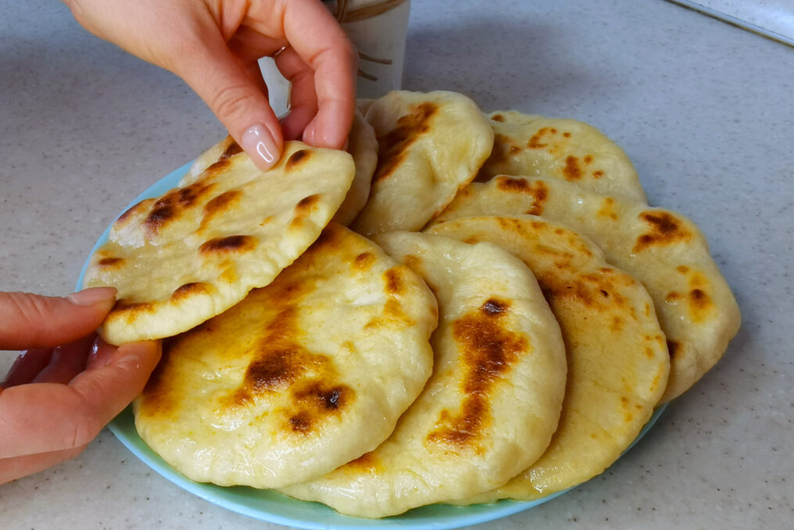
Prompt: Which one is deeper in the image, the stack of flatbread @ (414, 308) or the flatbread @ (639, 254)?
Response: The flatbread

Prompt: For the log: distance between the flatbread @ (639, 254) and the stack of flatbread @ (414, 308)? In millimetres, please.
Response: 123 mm

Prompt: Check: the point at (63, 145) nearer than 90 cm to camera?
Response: Yes

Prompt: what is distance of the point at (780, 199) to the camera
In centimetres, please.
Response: 61.9 cm

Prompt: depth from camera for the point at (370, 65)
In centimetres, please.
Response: 65.8 cm

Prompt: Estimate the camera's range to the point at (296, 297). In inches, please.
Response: 18.0 in

